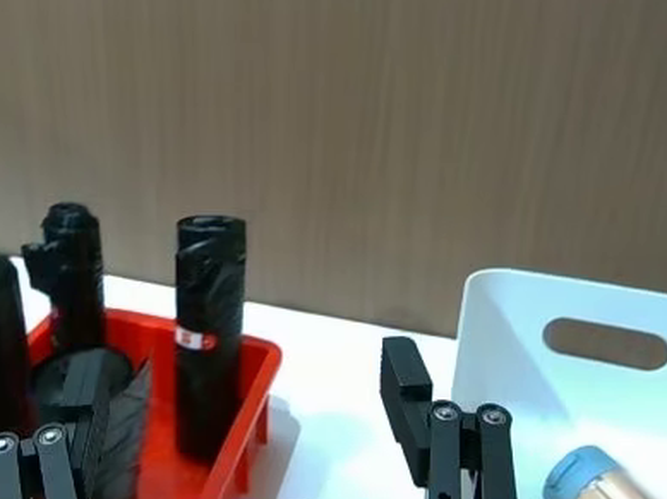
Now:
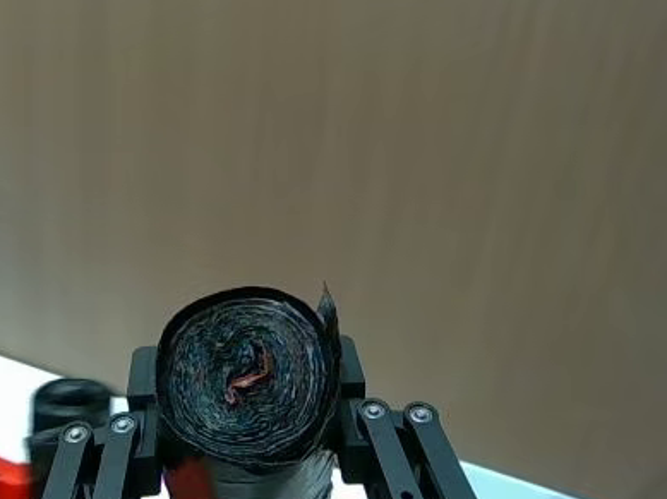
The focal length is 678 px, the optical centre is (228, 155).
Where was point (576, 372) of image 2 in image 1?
[631, 203]
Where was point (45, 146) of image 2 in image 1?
[143, 66]
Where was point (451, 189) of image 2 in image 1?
[506, 50]
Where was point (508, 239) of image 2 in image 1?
[559, 87]
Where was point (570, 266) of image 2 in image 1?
[615, 104]
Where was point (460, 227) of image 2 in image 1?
[516, 83]
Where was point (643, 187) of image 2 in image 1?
out of view
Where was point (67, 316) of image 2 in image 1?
[166, 225]
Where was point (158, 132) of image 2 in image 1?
[245, 38]
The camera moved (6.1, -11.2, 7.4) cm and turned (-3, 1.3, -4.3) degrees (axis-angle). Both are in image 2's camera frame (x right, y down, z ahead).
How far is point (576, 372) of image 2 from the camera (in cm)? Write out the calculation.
In image 1: (631, 203)
Lens distortion: small
Corrected for the turn = (631, 203) rotated by (3, -1.3, 4.3) degrees = (606, 196)
Disparity in y = 196 − 372 = -176 px
Pixels from centre = 196 − 155 = 41 px
Depth = (focal length × move down − pixels from centre × move ahead) / disparity = (678 × (-11.2) − 41 × 7.4) / (-176) = (-7593.6 − 303.4) / (-176) = -7897 / (-176) = 44.9 cm
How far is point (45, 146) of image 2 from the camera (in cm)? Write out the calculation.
In image 1: (143, 66)
Lens distortion: small
Corrected for the turn = (143, 66) rotated by (3, -1.3, 4.3) degrees = (135, 23)
Disparity in y = 23 − 146 = -123 px
Pixels from centre = 23 − 155 = -132 px
Depth = (focal length × move down − pixels from centre × move ahead) / disparity = (678 × (-11.2) − (-132) × 7.4) / (-123) = (-7593.6 − (-976.8)) / (-123) = -6616.8 / (-123) = 53.8 cm
